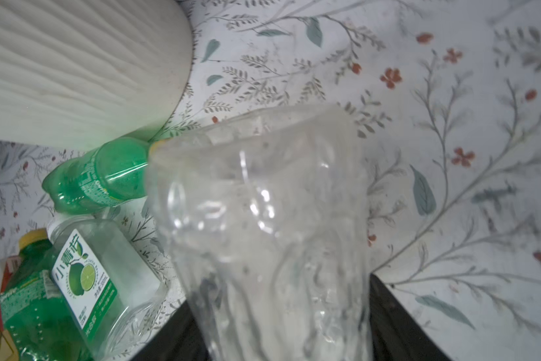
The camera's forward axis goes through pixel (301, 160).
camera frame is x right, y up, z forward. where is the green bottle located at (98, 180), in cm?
(-18.2, -1.8, 20.6)
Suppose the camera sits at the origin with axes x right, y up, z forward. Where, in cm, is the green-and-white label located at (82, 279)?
(-20.4, -10.8, 21.3)
